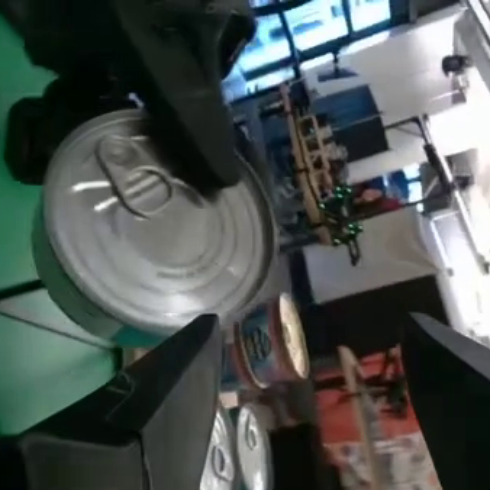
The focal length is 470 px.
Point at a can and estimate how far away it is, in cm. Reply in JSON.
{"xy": [155, 252], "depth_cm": 16.2}
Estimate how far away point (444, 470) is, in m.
0.086
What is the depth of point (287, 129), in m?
3.714
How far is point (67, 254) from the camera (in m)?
0.143
